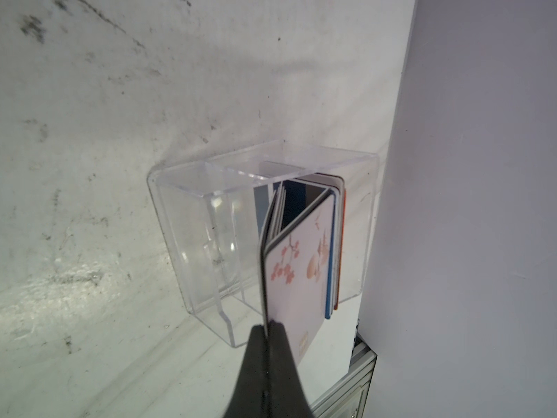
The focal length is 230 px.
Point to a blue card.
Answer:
[332, 283]

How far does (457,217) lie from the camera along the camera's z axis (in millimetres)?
284

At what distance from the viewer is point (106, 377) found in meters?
0.156

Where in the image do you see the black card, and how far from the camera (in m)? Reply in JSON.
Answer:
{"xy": [263, 276], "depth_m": 0.086}

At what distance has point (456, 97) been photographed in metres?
0.253

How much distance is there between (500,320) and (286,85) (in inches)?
13.11

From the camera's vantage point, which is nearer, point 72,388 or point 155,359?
point 72,388

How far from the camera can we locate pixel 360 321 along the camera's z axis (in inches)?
18.12

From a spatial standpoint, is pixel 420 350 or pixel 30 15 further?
pixel 420 350

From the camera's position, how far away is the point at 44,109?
0.095m

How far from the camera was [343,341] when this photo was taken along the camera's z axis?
0.354m

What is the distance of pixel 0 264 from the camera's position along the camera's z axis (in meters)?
0.104

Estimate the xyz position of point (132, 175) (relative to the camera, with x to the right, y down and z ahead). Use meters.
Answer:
(-0.080, -0.017, 0.124)

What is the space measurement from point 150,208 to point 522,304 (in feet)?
1.188

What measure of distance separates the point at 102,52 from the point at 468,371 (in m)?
0.474

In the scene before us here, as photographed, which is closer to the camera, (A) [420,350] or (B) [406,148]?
(B) [406,148]

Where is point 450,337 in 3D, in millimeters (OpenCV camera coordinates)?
(228, 159, 329)

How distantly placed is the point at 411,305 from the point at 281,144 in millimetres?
325

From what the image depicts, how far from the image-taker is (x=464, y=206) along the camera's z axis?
0.276m

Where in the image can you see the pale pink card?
[299, 267]
